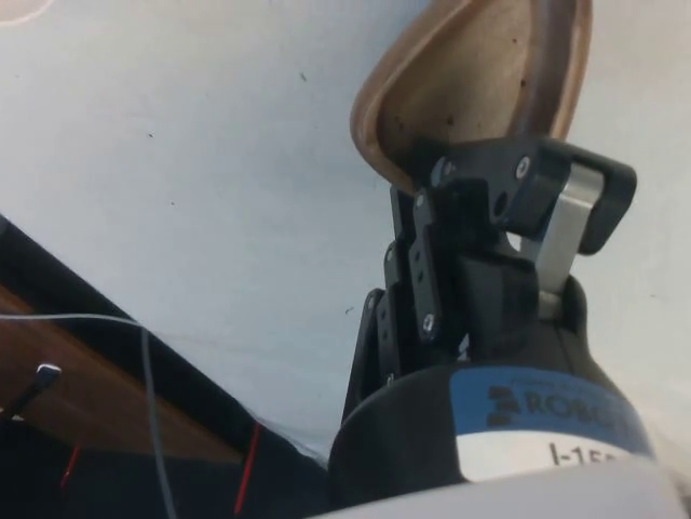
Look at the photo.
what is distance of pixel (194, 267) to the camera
52.6 cm
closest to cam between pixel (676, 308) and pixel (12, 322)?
pixel (676, 308)
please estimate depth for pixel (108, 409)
105.0 cm
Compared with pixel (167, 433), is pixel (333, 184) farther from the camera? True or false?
false
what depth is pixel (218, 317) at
59.8 cm
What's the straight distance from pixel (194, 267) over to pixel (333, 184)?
17.6 cm
